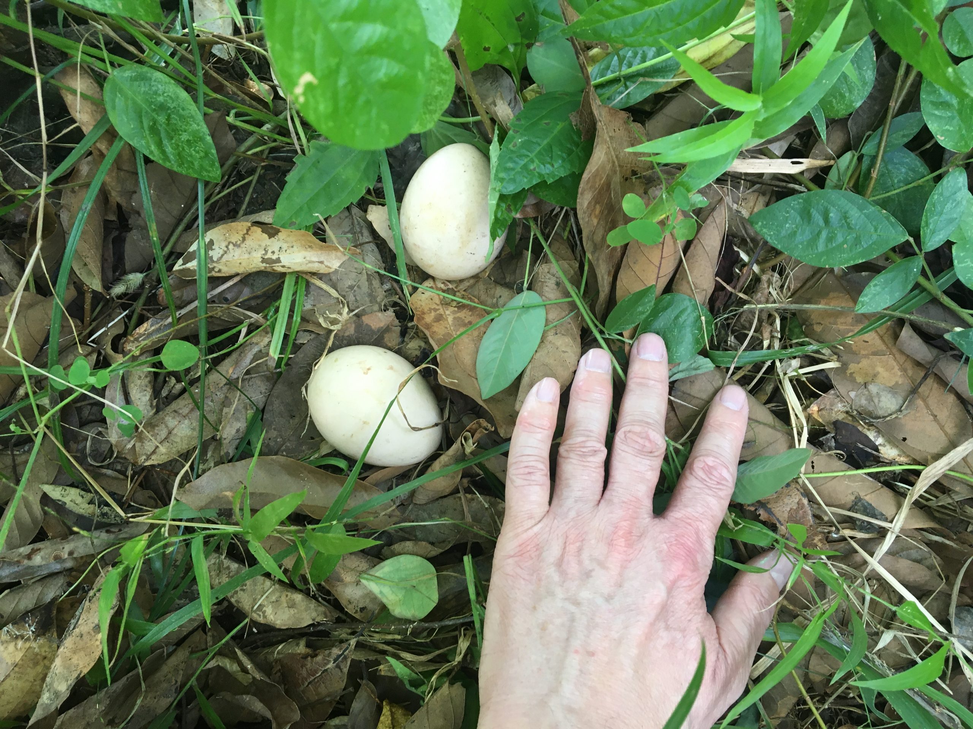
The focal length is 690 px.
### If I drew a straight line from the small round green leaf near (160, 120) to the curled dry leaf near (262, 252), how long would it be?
Roughly 0.068m.

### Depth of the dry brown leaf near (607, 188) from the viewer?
Roughly 0.282m.

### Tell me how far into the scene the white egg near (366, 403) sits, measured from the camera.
Roughly 0.298m.

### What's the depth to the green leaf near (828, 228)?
Roughly 0.287m.

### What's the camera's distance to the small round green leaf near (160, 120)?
Roughly 0.282m.

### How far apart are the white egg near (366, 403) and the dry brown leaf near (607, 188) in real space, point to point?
Roughly 0.136m.

